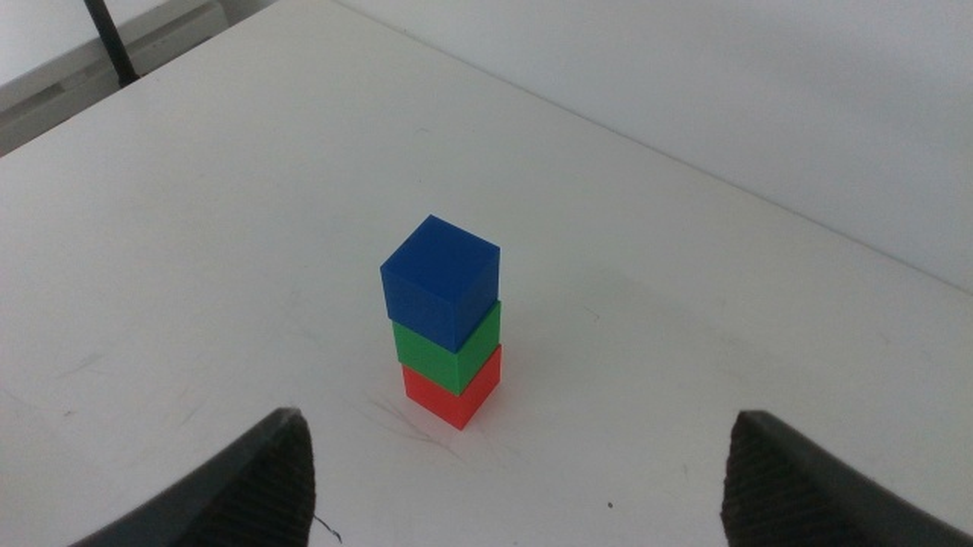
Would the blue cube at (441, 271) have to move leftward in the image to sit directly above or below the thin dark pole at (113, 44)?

yes

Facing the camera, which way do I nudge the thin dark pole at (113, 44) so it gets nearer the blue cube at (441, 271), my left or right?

left

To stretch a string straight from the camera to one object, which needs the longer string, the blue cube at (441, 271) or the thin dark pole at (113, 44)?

the thin dark pole

